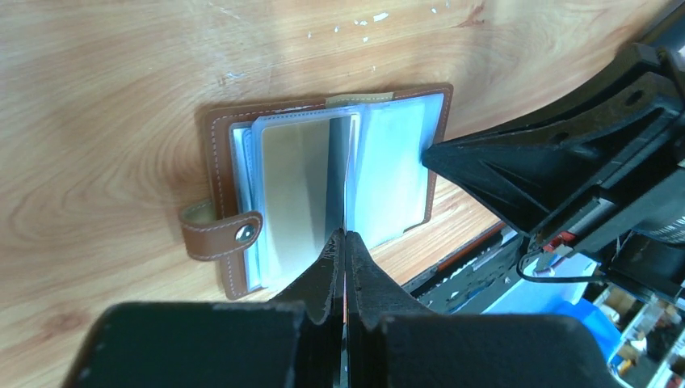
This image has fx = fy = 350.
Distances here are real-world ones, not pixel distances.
Distance, pixel x=590, y=238 to pixel x=565, y=23?
Answer: 0.192 m
Report the point-to-point distance between pixel x=326, y=111 and pixel x=119, y=95.
Answer: 0.084 m
distance camera pixel x=39, y=335
Answer: 0.142 m
Range to pixel x=590, y=238?
Answer: 0.182 m
how far away is pixel x=421, y=111 from the camera in this shot
Answer: 0.209 m
Which is farther away in this picture, pixel x=326, y=111 or pixel x=119, y=95?
Answer: Pixel x=326, y=111
Tell me: pixel x=565, y=23 or pixel x=519, y=158, which is nearer the camera?
Answer: Pixel x=519, y=158
Find the real distance, not the image one, between pixel x=421, y=111 and pixel x=519, y=158.
Answer: 0.061 m
